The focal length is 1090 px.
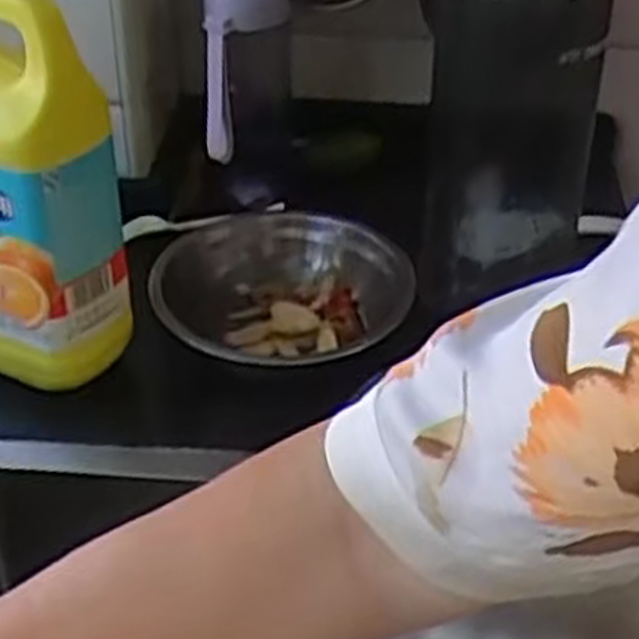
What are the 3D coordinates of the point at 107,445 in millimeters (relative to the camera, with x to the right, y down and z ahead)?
(-135, 80, 706)

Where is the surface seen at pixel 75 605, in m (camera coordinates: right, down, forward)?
(-0.081, 0.095, 0.371)

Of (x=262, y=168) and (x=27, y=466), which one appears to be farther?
(x=262, y=168)

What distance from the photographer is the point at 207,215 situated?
0.92 m

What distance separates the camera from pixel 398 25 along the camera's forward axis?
3.170ft

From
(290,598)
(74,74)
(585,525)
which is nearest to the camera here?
(585,525)

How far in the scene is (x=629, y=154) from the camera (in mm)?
992

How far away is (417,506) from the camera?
1.137 ft

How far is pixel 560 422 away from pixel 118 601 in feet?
0.53

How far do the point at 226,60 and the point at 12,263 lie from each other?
26.3 centimetres

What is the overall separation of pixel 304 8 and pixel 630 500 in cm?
63.2

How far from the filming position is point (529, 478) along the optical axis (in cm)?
32.3

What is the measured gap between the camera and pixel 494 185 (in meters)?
0.86

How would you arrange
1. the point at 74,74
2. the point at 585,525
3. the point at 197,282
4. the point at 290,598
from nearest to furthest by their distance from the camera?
the point at 585,525 → the point at 290,598 → the point at 74,74 → the point at 197,282

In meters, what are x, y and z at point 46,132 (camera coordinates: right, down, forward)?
(-0.158, -0.108, 0.629)

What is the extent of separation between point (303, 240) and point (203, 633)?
1.573 feet

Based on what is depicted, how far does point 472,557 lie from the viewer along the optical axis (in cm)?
34.6

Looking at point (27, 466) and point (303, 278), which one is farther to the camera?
point (303, 278)

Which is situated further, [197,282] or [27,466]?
[197,282]

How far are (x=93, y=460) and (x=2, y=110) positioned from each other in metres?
0.23

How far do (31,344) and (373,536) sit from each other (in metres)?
0.40

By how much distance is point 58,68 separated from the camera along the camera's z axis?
1.978ft

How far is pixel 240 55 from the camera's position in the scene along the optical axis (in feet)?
2.91
